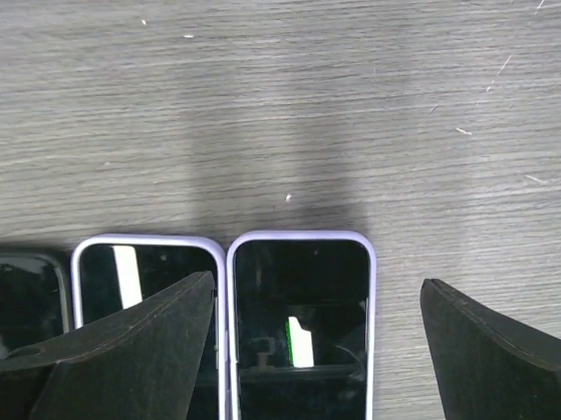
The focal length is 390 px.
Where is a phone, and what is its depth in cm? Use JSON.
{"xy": [299, 286], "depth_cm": 19.9}
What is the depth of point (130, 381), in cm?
8.8
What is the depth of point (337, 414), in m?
0.212
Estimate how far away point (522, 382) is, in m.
0.074
